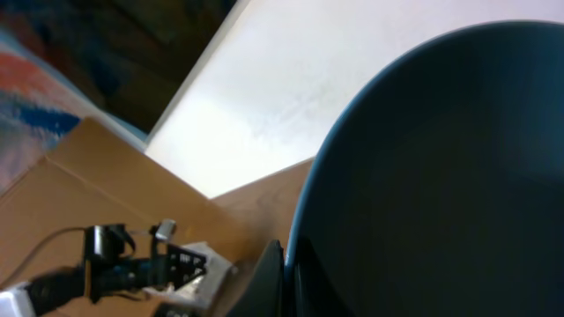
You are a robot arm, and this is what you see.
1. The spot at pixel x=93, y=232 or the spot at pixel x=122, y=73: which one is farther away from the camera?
I'd go with the spot at pixel x=122, y=73.
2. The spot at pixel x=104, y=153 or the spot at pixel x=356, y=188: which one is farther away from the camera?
I'd go with the spot at pixel x=104, y=153.
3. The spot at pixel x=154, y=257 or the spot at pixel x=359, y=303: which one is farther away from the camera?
I'd go with the spot at pixel x=154, y=257.
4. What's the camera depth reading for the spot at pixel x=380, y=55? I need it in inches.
Around 18.2 inches.
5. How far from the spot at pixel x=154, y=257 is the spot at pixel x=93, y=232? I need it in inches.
The distance is about 4.8 inches.
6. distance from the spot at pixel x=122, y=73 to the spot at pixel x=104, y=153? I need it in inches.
Around 12.9 inches, point to point.
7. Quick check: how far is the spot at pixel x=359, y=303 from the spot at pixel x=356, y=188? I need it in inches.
Around 1.9 inches, point to point.
